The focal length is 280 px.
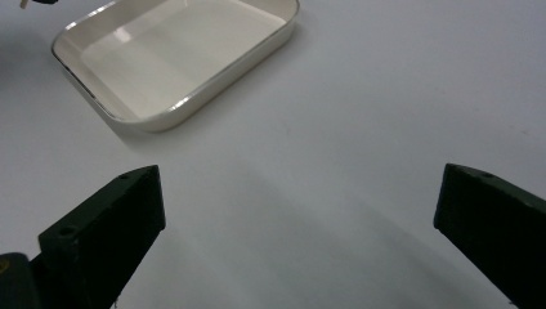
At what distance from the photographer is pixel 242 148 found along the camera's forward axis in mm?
155

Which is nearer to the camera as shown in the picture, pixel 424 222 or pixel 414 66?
pixel 424 222

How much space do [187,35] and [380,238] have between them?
0.656 ft

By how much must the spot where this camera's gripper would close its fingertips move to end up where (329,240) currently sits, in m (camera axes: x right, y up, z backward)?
(0.016, -0.031, -0.009)

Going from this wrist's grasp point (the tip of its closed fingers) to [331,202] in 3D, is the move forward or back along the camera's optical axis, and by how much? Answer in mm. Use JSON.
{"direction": "forward", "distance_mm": 18}

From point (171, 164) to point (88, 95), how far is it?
100 mm

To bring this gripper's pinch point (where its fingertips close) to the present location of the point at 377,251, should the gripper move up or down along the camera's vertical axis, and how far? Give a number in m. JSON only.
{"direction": "down", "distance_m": 0.034}

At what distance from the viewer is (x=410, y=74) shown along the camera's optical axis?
6.65 inches

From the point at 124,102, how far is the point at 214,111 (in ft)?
0.212

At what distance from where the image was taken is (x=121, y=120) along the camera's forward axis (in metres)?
0.153

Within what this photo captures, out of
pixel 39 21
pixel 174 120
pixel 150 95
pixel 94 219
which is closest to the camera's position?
pixel 94 219

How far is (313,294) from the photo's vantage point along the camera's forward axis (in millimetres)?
110

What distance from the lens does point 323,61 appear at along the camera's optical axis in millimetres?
186

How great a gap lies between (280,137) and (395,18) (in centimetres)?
13.0

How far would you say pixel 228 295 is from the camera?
0.374 feet

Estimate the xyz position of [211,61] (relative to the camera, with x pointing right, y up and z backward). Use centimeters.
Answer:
(-4.3, 6.6, -19.7)

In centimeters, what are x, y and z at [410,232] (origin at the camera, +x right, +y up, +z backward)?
(5.8, -3.3, -11.8)

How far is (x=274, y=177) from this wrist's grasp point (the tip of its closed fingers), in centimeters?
3.1

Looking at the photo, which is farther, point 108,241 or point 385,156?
point 385,156

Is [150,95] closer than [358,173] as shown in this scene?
No

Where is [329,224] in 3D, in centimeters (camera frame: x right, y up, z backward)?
(2.5, -3.1, -12.5)

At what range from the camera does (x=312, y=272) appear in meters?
0.115

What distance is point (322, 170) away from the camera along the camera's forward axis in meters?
0.140

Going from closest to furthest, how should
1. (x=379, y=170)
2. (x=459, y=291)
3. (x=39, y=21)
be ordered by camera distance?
(x=459, y=291), (x=379, y=170), (x=39, y=21)

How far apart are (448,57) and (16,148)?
28.0 centimetres

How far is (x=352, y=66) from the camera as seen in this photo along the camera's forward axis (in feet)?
0.588

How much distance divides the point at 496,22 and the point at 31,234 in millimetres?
303
